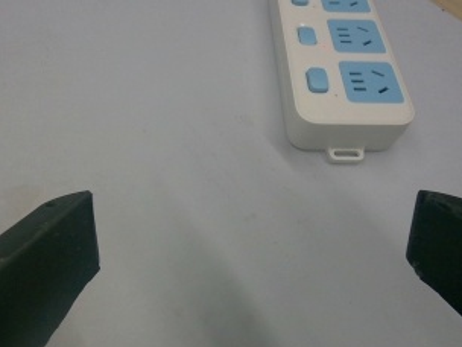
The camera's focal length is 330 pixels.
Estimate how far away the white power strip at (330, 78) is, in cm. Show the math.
True size ≈ 7.3 cm
Edge pixels: (281, 85), (399, 70)
Size in pixels = √((399 - 281)² + (85 - 70)²) = 119 px
Distance = focal length × true size / size in pixels = 330 × 7.3 / 119 = 20.2 cm
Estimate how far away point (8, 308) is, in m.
0.061
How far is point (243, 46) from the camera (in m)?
0.255
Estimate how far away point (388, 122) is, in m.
0.186
